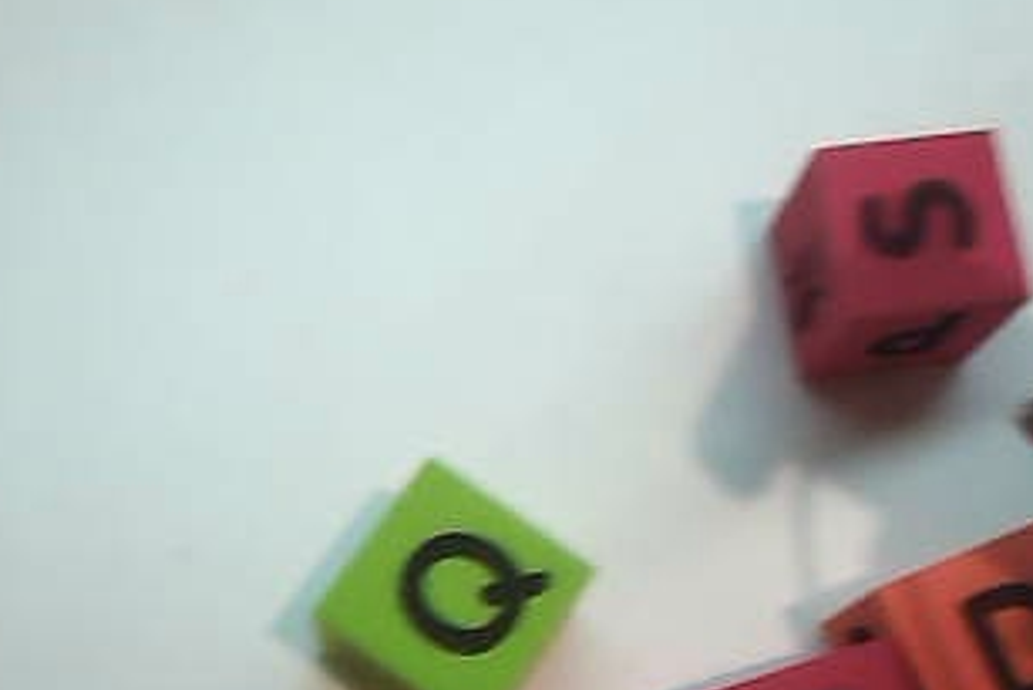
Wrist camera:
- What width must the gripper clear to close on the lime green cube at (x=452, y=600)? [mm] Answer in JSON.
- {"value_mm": 53}
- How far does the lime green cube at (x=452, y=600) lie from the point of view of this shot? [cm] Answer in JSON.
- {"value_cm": 37.2}
